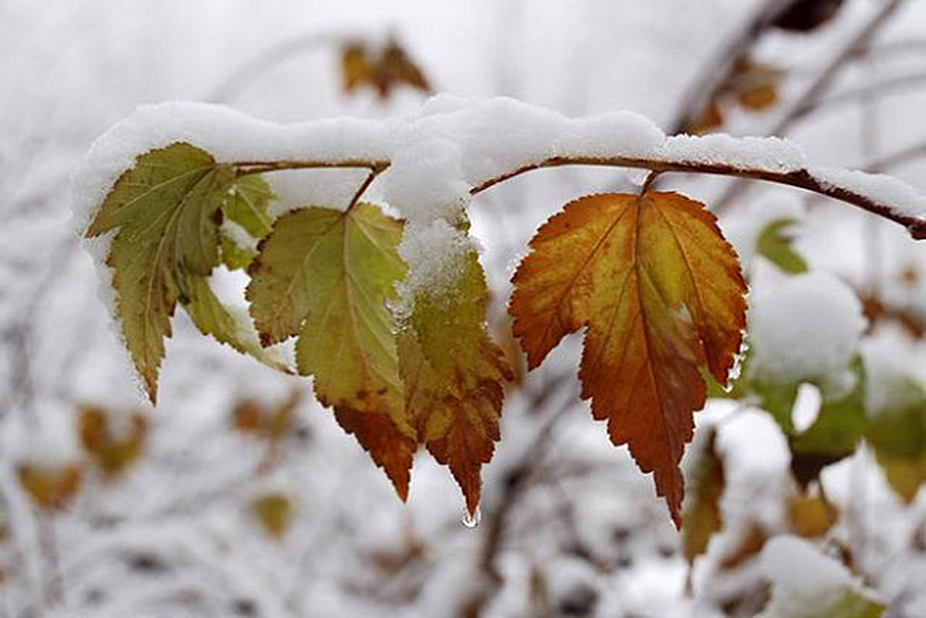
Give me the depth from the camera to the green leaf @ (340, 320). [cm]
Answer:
roughly 26.7 cm
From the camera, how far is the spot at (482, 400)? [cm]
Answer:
roughly 24.6 cm
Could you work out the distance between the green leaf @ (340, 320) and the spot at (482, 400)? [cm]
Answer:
roughly 3.8 cm
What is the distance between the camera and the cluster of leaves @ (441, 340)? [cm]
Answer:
roughly 24.4 cm
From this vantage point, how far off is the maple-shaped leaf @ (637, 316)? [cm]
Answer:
roughly 26.0 cm
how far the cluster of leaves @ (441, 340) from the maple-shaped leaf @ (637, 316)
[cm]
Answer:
roughly 4.2 cm
